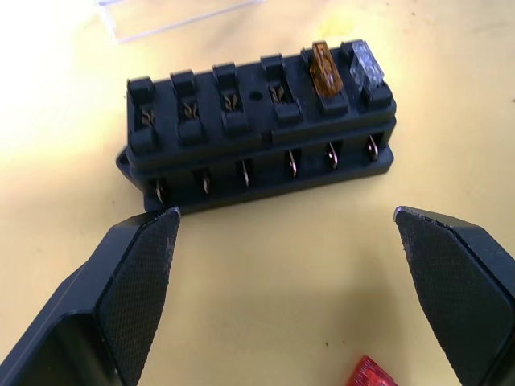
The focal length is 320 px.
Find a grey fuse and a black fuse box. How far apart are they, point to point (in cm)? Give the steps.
Grey fuse: pixel (367, 74), depth: about 11.6 cm
Black fuse box: pixel (229, 134), depth: about 11.2 cm
Offset in the image plane: about 5.5 cm
Depth offset = 11.6 - 11.2 = 0.4 cm
Distance = sqrt(offset in the image plane^2 + depth offset^2) = sqrt(5.5^2 + 0.4^2) = 5.5 cm
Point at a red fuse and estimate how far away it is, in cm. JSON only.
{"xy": [368, 374], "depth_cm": 10.0}
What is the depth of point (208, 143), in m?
0.112
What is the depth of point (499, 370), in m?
0.062
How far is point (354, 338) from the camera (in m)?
0.107
